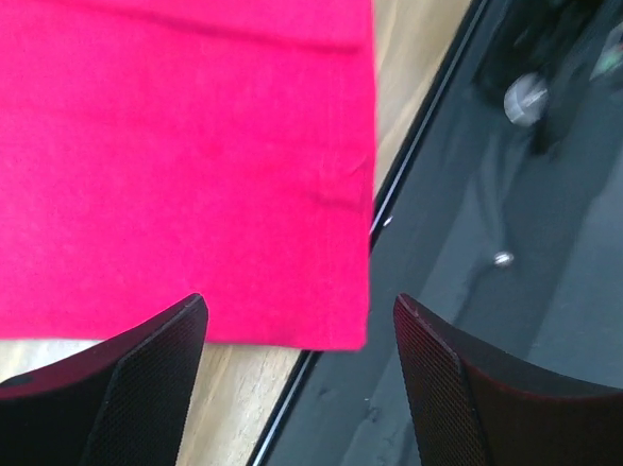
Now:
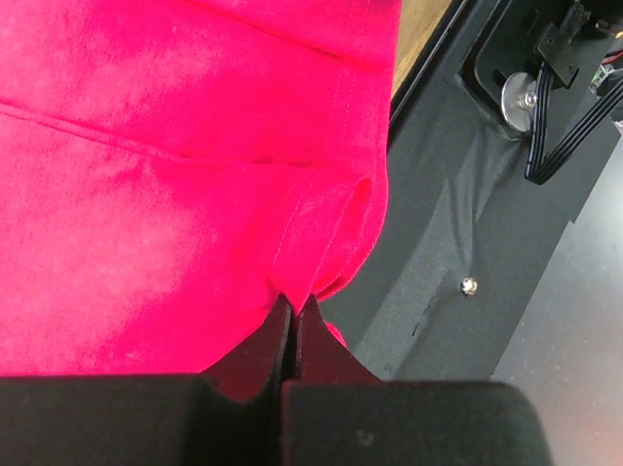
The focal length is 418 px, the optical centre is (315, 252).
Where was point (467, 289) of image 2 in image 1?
[501, 262]
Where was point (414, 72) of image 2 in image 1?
[430, 93]
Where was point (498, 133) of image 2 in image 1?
[511, 129]
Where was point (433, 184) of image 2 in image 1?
[458, 178]
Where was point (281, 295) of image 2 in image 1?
moved
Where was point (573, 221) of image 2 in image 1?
[600, 193]
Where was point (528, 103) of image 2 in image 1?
[535, 100]
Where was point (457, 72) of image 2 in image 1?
[467, 86]
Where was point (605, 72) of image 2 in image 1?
[612, 59]
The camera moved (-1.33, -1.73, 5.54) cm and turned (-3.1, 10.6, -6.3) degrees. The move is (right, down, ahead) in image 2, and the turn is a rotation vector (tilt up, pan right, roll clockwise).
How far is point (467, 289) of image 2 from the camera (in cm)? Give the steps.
Same point in image 1: (501, 262)
Lens distortion: small
Without the rotation = (501, 262) rotated by (3.1, -10.6, 6.3) degrees = (414, 254)
Disparity in x = 414 - 467 = -53 px
Pixels from centre = 414 - 315 = 99 px
Depth = (focal length * move right - pixels from centre * move ahead) / disparity = (418 * (-1.33) - 99 * 5.54) / (-53) = (-555.94 - 548.46) / (-53) = -1104.4 / (-53) = 20.8 cm
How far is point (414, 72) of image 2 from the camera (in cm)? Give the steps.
Same point in image 1: (430, 93)
Lens distortion: small
Without the rotation = (430, 93) rotated by (3.1, -10.6, 6.3) degrees = (369, 82)
Disparity in x = 369 - 414 = -45 px
Pixels from centre = 369 - 315 = 54 px
Depth = (focal length * move right - pixels from centre * move ahead) / disparity = (418 * (-1.33) - 54 * 5.54) / (-45) = (-555.94 - 299.16) / (-45) = -855.1 / (-45) = 19.0 cm
